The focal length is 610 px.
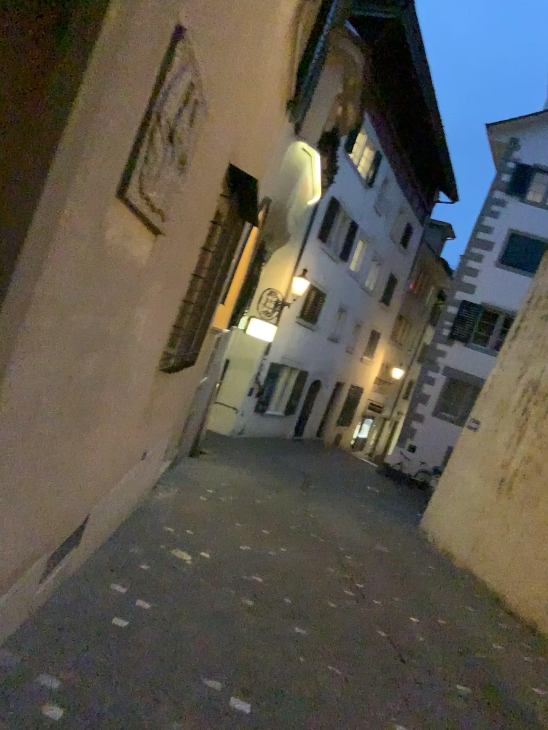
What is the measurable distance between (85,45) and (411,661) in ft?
15.1

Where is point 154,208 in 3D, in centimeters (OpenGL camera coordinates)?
(-48, 60, -245)

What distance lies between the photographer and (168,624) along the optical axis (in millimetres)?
3527

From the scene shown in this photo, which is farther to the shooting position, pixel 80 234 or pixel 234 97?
pixel 234 97

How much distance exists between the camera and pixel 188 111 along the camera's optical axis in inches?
96.8

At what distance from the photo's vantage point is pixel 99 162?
1.77 m

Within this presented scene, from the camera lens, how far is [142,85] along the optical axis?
6.09ft

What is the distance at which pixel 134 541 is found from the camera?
475cm

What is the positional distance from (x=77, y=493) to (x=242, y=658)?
135cm

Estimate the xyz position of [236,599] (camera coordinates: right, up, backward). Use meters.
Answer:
(-0.27, -1.77, -4.46)

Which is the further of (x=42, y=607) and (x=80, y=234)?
(x=42, y=607)

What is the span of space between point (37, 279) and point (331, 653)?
11.6ft

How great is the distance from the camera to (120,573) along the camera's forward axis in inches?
158

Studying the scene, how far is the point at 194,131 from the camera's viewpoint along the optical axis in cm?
279

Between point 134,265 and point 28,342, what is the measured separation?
1013 millimetres

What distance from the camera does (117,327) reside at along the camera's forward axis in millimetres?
2734

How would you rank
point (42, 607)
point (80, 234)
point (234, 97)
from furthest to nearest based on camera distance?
point (234, 97) > point (42, 607) > point (80, 234)

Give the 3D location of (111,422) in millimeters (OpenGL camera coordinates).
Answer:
(-899, -361, -3381)

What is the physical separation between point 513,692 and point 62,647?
3477 millimetres

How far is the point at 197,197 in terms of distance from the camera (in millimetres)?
3537

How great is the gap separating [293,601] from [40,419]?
3.49 m

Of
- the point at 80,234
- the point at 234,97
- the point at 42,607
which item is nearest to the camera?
the point at 80,234
